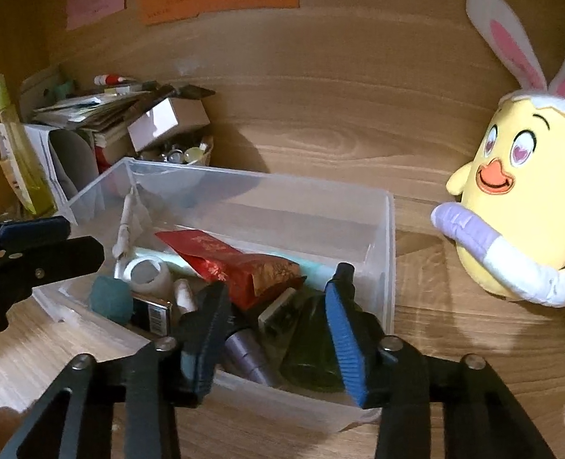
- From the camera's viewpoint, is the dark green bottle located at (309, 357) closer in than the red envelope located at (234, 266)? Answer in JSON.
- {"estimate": true}
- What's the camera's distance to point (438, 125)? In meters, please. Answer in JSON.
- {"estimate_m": 0.262}
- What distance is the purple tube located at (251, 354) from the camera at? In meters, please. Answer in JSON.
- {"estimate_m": 0.164}
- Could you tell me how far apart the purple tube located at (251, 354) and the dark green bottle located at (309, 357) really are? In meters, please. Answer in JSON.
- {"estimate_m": 0.038}
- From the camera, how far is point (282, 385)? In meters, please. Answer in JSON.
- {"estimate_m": 0.165}
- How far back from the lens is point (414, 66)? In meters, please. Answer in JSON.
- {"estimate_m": 0.232}
